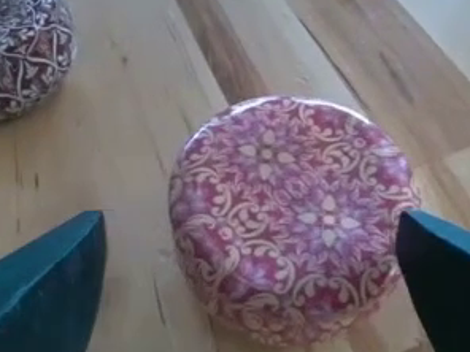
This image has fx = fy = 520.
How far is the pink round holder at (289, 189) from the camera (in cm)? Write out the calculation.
Actual span ~ 6.4 cm
Edges: (253, 337), (320, 102)
Span in the image = sqrt((320 - 253)**2 + (337 - 102)**2) = 244 px
Distance = focal length * actual span / span in the image = 520 * 6.4 / 244 = 13.6 cm
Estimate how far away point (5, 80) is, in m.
0.17
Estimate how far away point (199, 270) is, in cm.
12.3
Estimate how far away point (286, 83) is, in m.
0.20
